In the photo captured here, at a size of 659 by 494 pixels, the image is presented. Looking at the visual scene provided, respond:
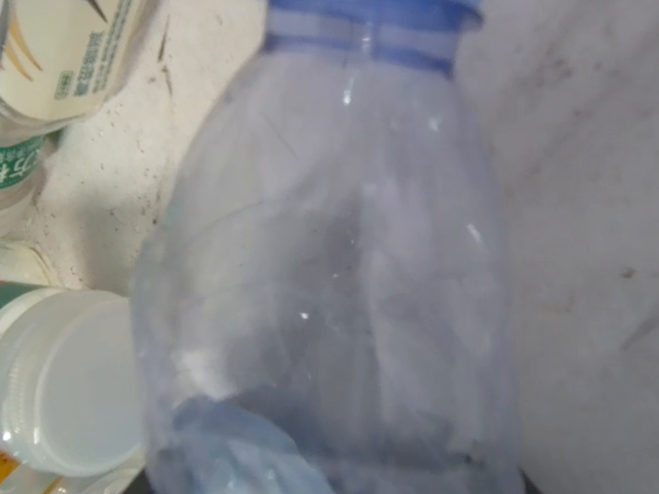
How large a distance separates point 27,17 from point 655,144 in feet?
0.39

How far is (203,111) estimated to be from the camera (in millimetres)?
115

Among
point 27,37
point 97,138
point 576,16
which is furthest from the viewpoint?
point 97,138

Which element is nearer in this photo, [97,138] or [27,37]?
[27,37]

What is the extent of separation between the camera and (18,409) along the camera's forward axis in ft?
0.33

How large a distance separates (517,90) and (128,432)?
0.11m

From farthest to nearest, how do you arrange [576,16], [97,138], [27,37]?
[97,138], [27,37], [576,16]

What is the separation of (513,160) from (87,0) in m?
0.09

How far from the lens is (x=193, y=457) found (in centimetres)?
6.7

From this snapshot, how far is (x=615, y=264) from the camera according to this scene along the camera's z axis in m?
0.08

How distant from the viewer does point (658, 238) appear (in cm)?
7.4

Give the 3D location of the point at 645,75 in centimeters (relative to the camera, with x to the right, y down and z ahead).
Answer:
(4.9, -2.5, 6.9)

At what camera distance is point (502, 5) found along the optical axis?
2.97 inches

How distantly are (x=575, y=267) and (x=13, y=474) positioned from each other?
0.503ft

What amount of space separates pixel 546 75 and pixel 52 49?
10.2cm

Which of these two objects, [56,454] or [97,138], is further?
[97,138]

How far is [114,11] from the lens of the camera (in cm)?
10.0

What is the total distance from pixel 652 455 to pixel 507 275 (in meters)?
0.04

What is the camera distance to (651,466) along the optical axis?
0.09 m

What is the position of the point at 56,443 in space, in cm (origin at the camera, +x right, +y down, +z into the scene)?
(-6.0, 4.0, 10.2)

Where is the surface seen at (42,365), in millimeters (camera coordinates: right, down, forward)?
(-64, 24, 101)

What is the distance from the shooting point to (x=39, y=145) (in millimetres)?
138
